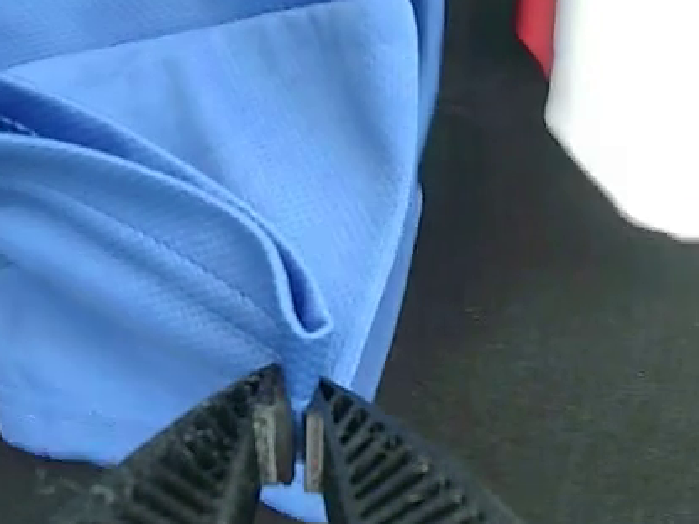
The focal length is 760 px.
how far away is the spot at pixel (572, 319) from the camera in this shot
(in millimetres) 232
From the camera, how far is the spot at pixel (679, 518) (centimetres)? 25.3
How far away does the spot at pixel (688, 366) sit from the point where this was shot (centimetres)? 23.8
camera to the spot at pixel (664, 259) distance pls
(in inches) 9.0
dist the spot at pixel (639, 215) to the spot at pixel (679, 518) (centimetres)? 12.6
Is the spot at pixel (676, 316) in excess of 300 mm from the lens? No.
